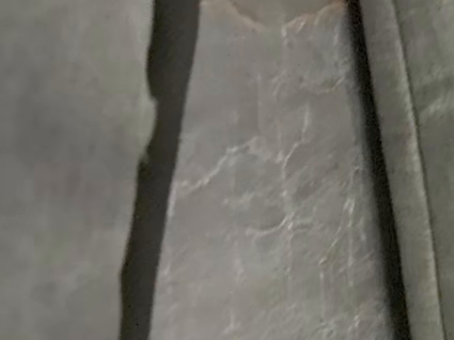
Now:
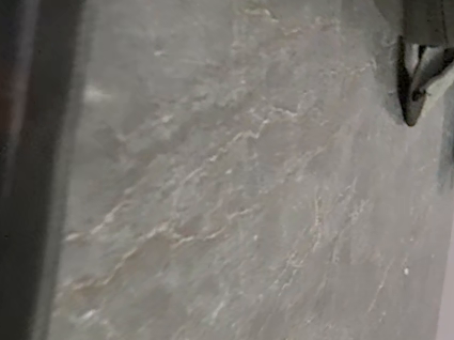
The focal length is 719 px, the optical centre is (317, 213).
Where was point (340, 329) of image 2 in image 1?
out of view
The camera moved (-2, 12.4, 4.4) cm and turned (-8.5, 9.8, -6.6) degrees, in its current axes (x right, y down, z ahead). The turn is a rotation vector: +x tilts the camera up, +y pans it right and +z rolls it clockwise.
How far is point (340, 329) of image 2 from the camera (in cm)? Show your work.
In image 1: out of view, so can't triangulate
Depth by eye: about 29.1 cm
